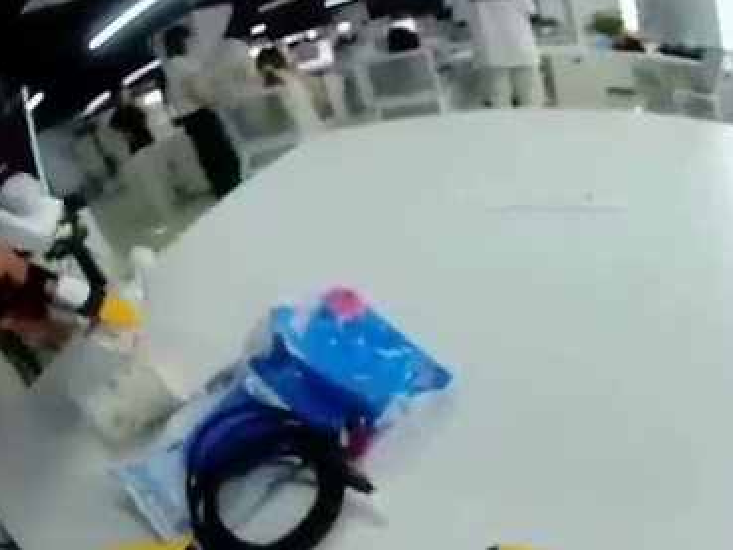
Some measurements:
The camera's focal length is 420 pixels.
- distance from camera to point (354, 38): 321 cm
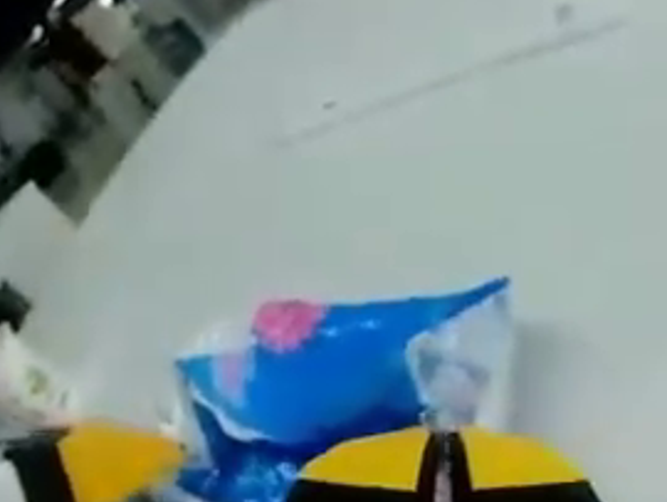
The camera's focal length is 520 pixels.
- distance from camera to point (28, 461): 15 cm
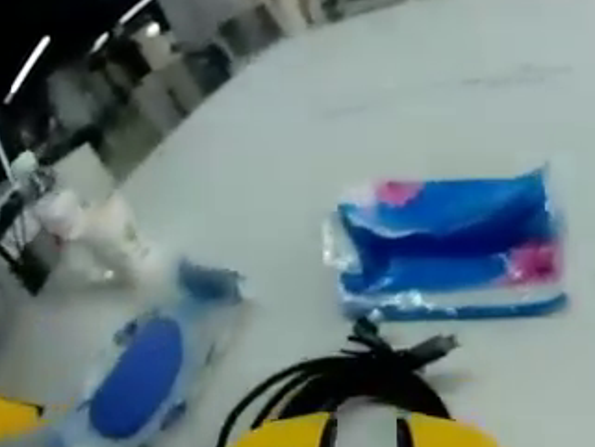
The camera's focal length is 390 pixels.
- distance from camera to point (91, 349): 33 cm
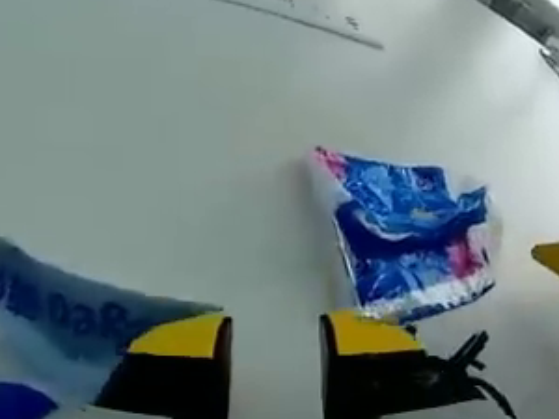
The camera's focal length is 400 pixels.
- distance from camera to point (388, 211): 23 cm
